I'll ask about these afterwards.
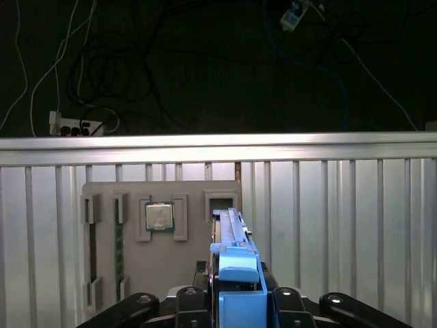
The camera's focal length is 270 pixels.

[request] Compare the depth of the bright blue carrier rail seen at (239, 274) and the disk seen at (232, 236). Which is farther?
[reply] disk
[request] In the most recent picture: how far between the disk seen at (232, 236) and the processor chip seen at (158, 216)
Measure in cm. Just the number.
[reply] 19.4
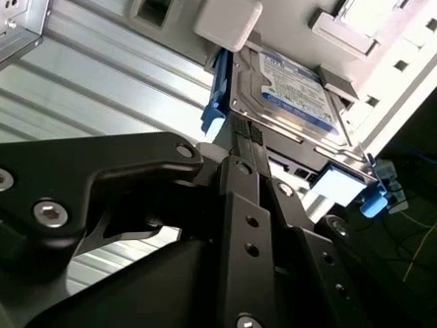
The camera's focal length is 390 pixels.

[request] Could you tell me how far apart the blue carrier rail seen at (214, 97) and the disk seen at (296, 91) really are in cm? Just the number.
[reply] 7.8
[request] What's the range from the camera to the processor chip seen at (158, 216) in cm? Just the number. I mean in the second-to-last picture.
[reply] 34.2
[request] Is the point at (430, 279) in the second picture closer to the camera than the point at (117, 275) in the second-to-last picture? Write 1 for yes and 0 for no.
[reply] 0
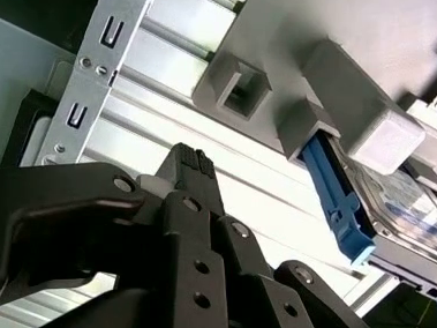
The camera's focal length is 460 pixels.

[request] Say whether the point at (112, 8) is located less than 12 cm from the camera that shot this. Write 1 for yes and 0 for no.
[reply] 0
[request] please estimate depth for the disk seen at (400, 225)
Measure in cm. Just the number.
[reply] 26.7
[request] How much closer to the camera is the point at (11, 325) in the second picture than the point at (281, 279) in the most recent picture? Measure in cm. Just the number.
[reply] 5.8
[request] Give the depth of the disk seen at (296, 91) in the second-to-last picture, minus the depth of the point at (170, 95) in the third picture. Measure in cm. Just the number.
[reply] -8.8
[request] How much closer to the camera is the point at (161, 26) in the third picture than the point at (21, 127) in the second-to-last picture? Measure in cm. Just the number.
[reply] 6.4
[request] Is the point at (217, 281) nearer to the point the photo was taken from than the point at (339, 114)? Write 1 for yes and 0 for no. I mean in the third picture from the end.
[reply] 1
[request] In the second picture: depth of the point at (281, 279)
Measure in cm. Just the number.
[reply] 9.4
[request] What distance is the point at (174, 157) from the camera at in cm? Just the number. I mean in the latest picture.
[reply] 15.5
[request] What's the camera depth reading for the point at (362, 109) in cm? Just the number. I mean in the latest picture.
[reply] 24.5
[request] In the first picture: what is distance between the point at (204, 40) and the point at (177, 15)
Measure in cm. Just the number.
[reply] 16.0
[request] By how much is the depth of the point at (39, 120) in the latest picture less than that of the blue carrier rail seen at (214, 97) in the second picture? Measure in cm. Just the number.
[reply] 3.9
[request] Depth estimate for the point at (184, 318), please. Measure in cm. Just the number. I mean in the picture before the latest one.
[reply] 7.0
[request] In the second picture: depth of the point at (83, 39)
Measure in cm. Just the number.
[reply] 35.1
